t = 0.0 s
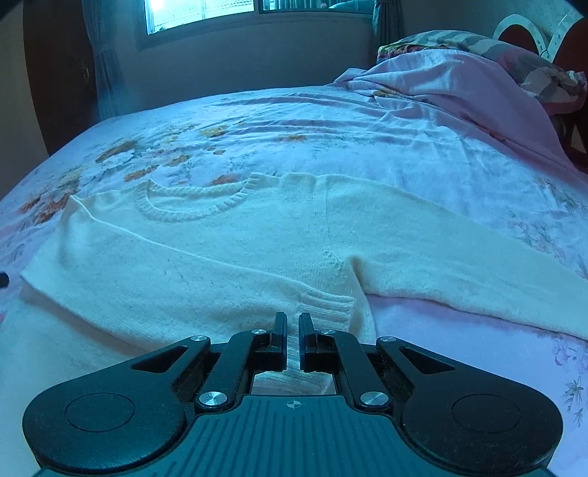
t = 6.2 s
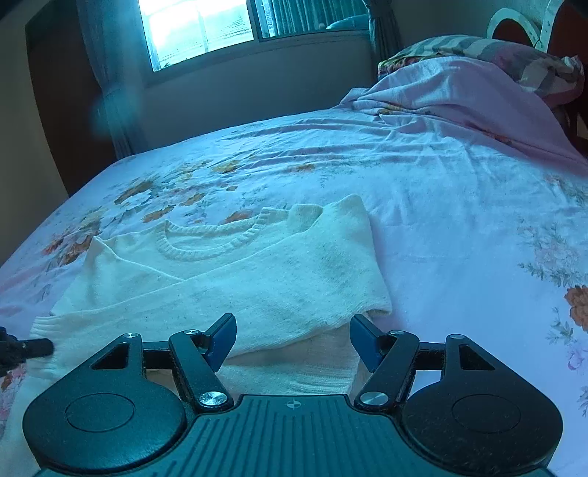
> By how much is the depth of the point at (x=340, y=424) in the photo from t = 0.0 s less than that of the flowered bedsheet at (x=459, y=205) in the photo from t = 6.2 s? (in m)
0.251 m
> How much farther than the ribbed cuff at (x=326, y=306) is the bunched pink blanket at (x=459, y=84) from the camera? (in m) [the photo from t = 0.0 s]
0.284 m
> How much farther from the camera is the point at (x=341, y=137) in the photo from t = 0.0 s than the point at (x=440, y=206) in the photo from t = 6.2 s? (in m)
0.128 m
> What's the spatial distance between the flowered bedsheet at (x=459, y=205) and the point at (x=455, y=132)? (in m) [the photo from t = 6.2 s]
0.335 m
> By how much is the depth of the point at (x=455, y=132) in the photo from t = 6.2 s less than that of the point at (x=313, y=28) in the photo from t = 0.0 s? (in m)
0.804 m
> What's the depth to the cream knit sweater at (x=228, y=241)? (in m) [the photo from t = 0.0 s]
0.247 m
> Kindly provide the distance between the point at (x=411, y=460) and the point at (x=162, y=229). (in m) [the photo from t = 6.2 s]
0.403 m
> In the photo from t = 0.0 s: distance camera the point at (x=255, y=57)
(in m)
1.414 m
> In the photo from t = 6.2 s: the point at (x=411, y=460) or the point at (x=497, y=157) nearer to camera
The point at (x=411, y=460)
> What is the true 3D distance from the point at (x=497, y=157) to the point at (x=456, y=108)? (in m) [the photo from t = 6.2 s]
0.187 m
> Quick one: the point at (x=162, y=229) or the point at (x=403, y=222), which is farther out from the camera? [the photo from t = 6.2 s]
The point at (x=162, y=229)
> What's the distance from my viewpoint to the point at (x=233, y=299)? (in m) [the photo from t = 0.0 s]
0.190 m
